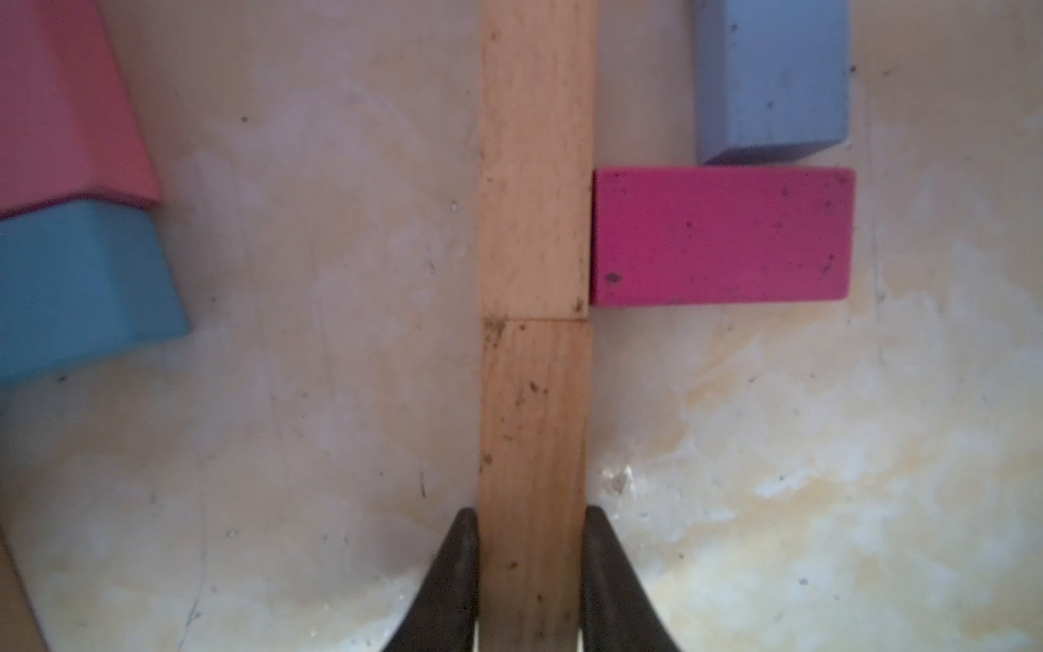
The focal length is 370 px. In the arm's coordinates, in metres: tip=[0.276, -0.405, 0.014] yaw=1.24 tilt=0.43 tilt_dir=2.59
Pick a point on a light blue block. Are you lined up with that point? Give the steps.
Light blue block: at (773, 60)
Where the gripper would land: (527, 529)
Gap right in the picture ≈ 0.053 m
Gap up in the picture ≈ 0.104 m
Picture right, in the arm's axes = (cos(yaw), sin(yaw)) = (cos(1.24), sin(1.24)) = (0.325, 0.946)
Picture up, in the arm's axes = (-sin(yaw), cos(yaw)) = (-0.946, 0.325)
Move = gap right × picture right + gap up × picture up = 0.053 × (0.325, 0.946) + 0.104 × (-0.946, 0.325) = (-0.081, 0.084) m
Target = tip + move = (0.276, -0.405) + (-0.081, 0.084) = (0.195, -0.321) m
Length of the move = √((-0.081)² + 0.084²) = 0.117 m
Lined up (within 0.02 m)? 0.117 ≥ 0.02, so no
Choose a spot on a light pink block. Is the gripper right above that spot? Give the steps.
Light pink block: at (701, 234)
Where the gripper would land: (527, 529)
Gap right in the picture ≈ 0.039 m
Gap up in the picture ≈ 0.069 m
Picture right, in the arm's axes = (cos(yaw), sin(yaw)) = (cos(1.24), sin(1.24)) = (0.325, 0.946)
Picture up, in the arm's axes = (-sin(yaw), cos(yaw)) = (-0.946, 0.325)
Move = gap right × picture right + gap up × picture up = 0.039 × (0.325, 0.946) + 0.069 × (-0.946, 0.325) = (-0.053, 0.059) m
Target = tip + move = (0.276, -0.405) + (-0.053, 0.059) = (0.223, -0.346) m
Length of the move = √((-0.053)² + 0.059²) = 0.079 m
Lined up (within 0.02 m)? 0.079 ≥ 0.02, so no
